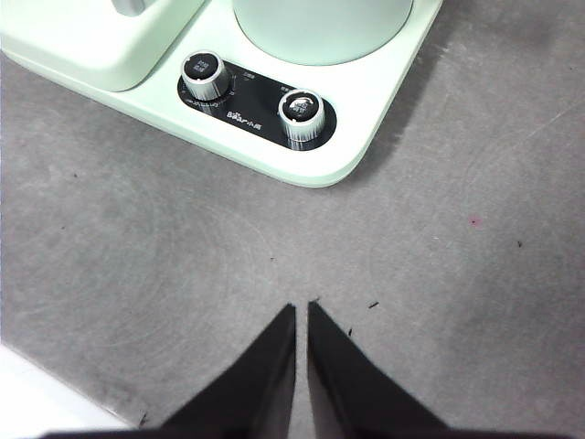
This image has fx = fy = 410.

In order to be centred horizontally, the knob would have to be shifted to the right.
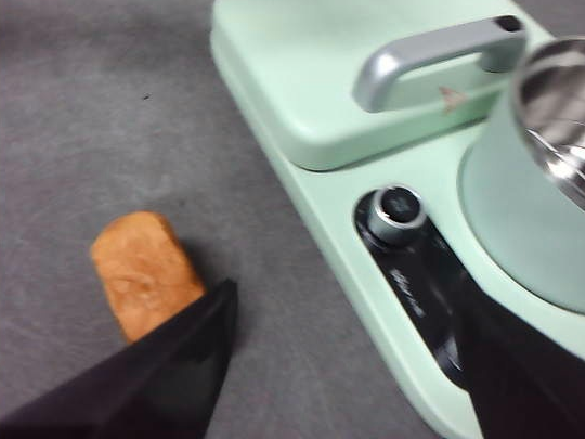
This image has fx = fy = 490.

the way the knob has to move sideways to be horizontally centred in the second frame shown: left.
